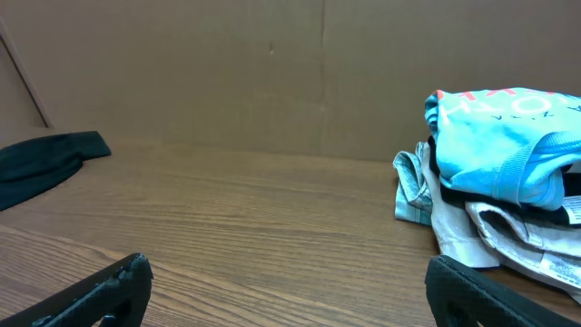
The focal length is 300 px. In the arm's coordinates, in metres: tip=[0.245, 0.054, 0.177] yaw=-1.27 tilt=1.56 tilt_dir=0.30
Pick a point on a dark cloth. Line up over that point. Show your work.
Dark cloth: pixel (452, 195)
Where the gripper would land: below the image
Offset right in the image ≈ 0.190 m
Offset up in the image ≈ 0.223 m
Image right, in the arm's axes = (cos(yaw), sin(yaw)) = (cos(-1.27), sin(-1.27)) = (0.296, -0.955)
Image up, in the arm's axes = (-sin(yaw), cos(yaw)) = (0.955, 0.296)
Move = offset right × image right + offset up × image up = 0.190 × (0.296, -0.955) + 0.223 × (0.955, 0.296) = (0.269, -0.115) m
Target = tip + move = (0.245, 0.054) + (0.269, -0.115) = (0.514, -0.061) m
Length of the move = √(0.269² + (-0.115)²) = 0.293 m
Lined up already (within 0.02 m)? 0.293 ≥ 0.02, so no
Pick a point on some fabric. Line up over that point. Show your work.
Fabric: pixel (507, 132)
Where the gripper would land: below the image
Offset right in the image ≈ 0.228 m
Offset up in the image ≈ 0.218 m
Image right, in the arm's axes = (cos(yaw), sin(yaw)) = (cos(-1.27), sin(-1.27)) = (0.296, -0.955)
Image up, in the arm's axes = (-sin(yaw), cos(yaw)) = (0.955, 0.296)
Move = offset right × image right + offset up × image up = 0.228 × (0.296, -0.955) + 0.218 × (0.955, 0.296) = (0.276, -0.153) m
Target = tip + move = (0.245, 0.054) + (0.276, -0.153) = (0.521, -0.099) m
Length of the move = √(0.276² + (-0.153)²) = 0.316 m
Lined up already (within 0.02 m)? 0.316 ≥ 0.02, so no
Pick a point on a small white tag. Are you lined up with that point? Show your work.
Small white tag: pixel (572, 203)
Where the gripper would land: below the image
Offset right in the image ≈ 0.284 m
Offset up in the image ≈ 0.177 m
Image right, in the arm's axes = (cos(yaw), sin(yaw)) = (cos(-1.27), sin(-1.27)) = (0.296, -0.955)
Image up, in the arm's axes = (-sin(yaw), cos(yaw)) = (0.955, 0.296)
Move = offset right × image right + offset up × image up = 0.284 × (0.296, -0.955) + 0.177 × (0.955, 0.296) = (0.253, -0.219) m
Target = tip + move = (0.245, 0.054) + (0.253, -0.219) = (0.498, -0.165) m
Length of the move = √(0.253² + (-0.219)²) = 0.335 m
Lined up (within 0.02 m)? 0.335 ≥ 0.02, so no
